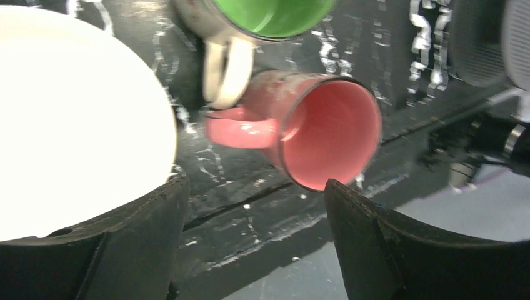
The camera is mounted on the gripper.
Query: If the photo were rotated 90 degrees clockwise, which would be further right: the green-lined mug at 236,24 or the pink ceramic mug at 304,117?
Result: the green-lined mug
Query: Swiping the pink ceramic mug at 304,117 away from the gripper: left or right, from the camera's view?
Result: right
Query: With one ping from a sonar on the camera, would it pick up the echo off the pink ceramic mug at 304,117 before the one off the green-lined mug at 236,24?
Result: no
